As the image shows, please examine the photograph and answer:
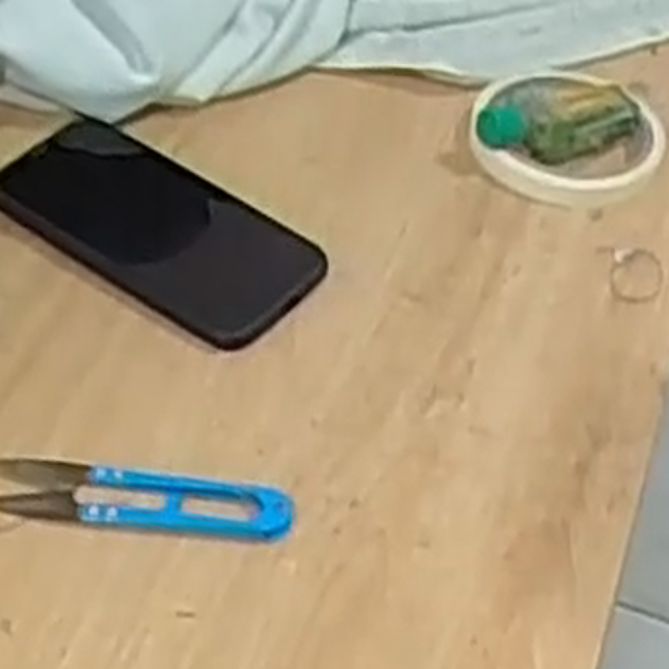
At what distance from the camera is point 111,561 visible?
0.544 meters

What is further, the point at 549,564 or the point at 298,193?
the point at 298,193

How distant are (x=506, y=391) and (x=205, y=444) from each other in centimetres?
13.5

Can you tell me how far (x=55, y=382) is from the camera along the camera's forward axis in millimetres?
604

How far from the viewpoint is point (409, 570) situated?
551 millimetres

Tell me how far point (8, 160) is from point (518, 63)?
0.966 feet

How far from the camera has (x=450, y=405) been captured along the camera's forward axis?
24.45 inches

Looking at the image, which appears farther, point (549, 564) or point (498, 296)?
point (498, 296)

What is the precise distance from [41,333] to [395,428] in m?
0.158

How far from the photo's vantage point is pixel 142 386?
0.604 m

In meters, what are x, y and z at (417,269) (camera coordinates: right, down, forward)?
(0.038, -0.030, 0.678)

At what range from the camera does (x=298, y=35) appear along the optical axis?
30.18 inches

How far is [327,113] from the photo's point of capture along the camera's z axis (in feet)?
2.479

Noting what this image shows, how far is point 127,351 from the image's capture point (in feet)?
2.036

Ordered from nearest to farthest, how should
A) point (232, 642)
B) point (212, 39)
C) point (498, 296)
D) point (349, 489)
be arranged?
point (232, 642)
point (349, 489)
point (498, 296)
point (212, 39)

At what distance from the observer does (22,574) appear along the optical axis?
1.754 feet

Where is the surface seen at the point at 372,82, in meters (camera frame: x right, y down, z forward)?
(0.019, -0.133, 0.777)

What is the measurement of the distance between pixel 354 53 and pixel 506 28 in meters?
0.093

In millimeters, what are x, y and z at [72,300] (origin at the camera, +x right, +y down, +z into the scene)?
(-116, -15, 637)

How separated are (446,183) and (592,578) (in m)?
0.243

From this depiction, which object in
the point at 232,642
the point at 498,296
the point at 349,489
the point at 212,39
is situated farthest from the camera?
the point at 212,39

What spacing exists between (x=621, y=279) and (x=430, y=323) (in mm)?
98

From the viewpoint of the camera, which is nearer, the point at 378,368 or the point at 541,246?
the point at 378,368
